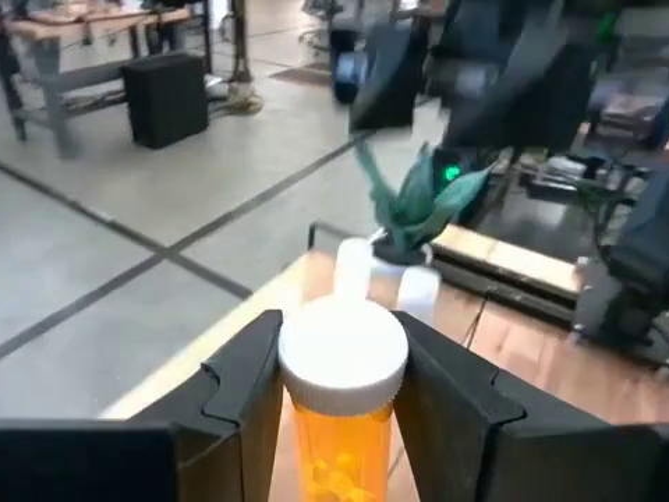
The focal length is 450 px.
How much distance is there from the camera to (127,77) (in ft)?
9.982

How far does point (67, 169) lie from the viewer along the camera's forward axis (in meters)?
2.913

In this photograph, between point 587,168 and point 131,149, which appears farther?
point 131,149

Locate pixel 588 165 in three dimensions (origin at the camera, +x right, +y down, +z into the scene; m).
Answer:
(1.366, -0.462, 2.533)

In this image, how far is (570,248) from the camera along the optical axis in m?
2.230

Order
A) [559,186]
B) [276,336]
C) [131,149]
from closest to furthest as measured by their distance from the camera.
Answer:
[276,336]
[559,186]
[131,149]

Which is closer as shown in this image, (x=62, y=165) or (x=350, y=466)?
(x=350, y=466)

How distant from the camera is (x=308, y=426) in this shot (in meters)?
0.092

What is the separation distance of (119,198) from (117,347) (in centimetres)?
128.6

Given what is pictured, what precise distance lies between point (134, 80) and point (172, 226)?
51.39 inches

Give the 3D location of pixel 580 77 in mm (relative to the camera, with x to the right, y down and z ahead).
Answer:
(125, -88, 239)

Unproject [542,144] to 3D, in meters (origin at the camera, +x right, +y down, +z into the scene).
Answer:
(0.109, -0.056, 0.245)

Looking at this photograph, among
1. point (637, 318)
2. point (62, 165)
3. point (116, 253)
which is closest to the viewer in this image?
point (637, 318)

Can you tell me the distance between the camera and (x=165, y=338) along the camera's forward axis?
1729 mm

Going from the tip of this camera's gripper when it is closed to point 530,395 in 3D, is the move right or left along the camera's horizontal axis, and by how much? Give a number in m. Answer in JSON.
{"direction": "right", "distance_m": 0.027}

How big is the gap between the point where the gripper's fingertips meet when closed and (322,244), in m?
0.422

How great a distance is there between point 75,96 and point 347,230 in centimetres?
238.0

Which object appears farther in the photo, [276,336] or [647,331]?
[647,331]

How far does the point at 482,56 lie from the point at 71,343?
72.34 inches

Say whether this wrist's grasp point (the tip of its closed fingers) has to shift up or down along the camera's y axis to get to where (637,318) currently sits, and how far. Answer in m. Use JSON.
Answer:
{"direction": "down", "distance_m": 0.069}

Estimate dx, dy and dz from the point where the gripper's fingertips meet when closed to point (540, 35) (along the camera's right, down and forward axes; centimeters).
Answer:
(10.0, -12.7, 12.1)

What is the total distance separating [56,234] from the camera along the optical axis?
2.274 meters

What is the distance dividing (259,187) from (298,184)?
260 millimetres

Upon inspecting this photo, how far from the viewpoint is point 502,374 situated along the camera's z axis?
7.4 cm

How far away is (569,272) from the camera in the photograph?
2.551ft

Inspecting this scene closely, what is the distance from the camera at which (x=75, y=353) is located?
63.78 inches

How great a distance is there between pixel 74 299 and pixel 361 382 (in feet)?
6.977
